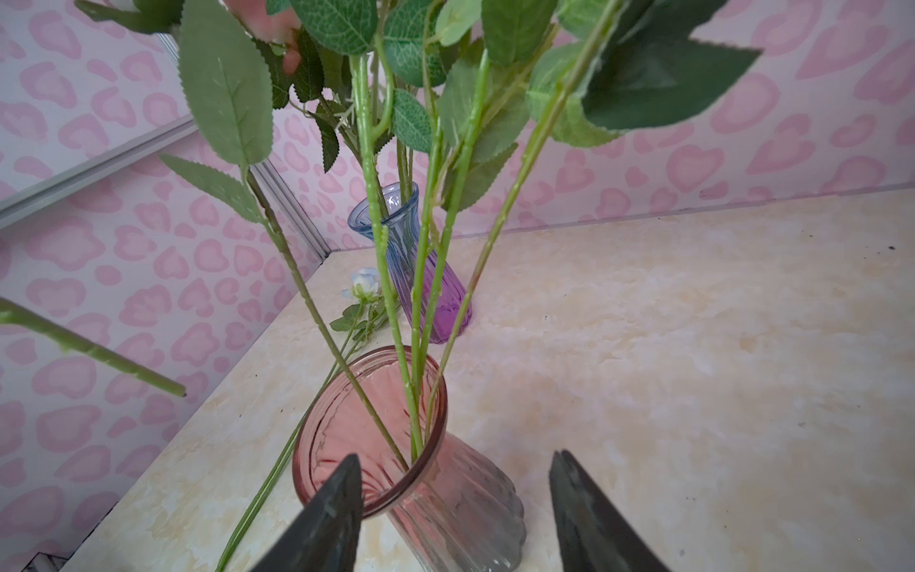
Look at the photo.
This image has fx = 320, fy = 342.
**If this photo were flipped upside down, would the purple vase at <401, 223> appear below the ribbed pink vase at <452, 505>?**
Yes

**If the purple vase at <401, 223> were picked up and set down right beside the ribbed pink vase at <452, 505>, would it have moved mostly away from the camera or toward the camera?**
Toward the camera

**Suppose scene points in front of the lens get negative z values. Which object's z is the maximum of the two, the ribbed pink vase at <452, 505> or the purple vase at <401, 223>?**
The ribbed pink vase

